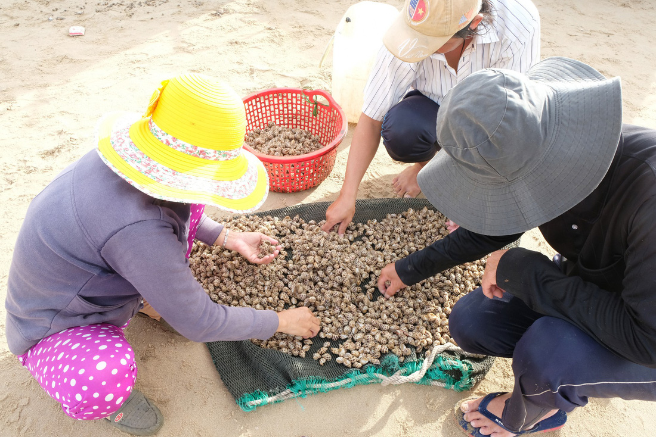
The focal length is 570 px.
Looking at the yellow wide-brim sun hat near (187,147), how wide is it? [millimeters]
Close to 312 mm.
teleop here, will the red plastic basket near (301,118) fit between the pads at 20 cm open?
No
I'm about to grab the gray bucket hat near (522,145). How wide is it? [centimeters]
I'd estimate 37.1 cm.
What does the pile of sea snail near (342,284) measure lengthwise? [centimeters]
It's about 77.3 cm long.
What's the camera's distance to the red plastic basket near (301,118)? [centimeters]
Maybe 203.0 cm.
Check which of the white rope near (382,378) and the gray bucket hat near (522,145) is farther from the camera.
The white rope is further.
